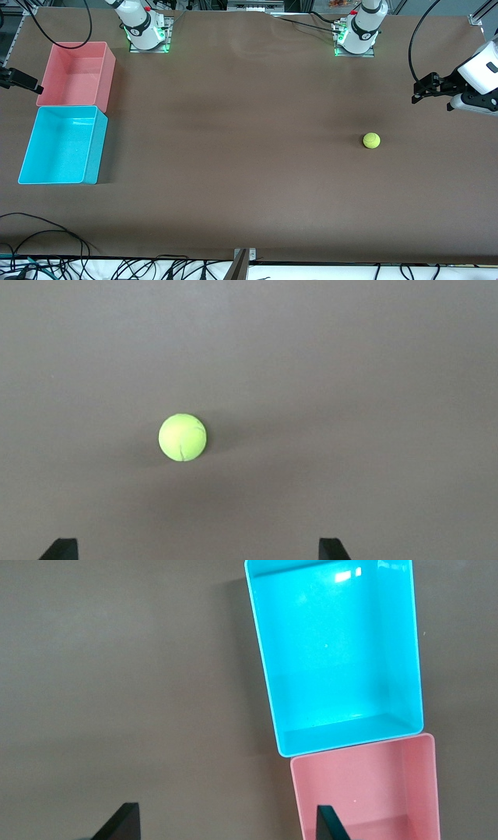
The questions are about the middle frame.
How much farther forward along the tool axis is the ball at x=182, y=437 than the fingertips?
~0.382 m.
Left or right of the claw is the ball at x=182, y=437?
Left.
